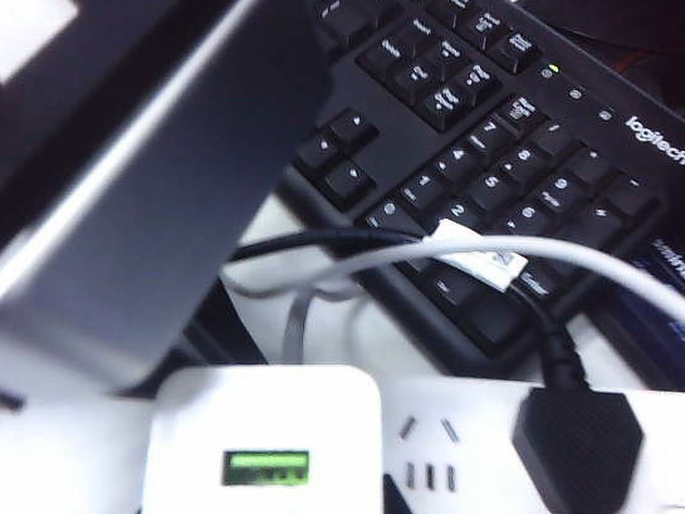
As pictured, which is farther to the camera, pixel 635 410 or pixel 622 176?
pixel 622 176

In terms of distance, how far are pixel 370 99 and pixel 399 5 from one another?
0.058m

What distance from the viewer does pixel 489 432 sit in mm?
185

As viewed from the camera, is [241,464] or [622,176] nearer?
[241,464]

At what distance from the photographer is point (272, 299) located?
24.0cm

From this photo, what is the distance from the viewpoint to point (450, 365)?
0.212 m

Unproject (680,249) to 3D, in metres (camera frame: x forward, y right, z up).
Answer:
(0.251, 0.146, 0.003)

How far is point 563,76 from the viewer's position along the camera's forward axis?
0.849ft

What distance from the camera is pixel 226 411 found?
7.9cm

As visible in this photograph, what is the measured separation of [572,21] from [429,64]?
119mm

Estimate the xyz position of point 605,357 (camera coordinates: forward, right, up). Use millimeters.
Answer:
(236, 107, -41)

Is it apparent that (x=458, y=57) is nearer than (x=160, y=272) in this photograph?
No

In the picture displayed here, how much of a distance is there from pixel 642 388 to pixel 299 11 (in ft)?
0.716

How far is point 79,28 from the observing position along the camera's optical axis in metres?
0.076

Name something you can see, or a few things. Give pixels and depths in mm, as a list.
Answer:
- charger (260, 469): 77 mm
- socket (489, 499): 175 mm

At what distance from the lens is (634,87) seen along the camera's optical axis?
255 millimetres

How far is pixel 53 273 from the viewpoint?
2.09 inches

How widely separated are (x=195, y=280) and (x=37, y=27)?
32.0cm
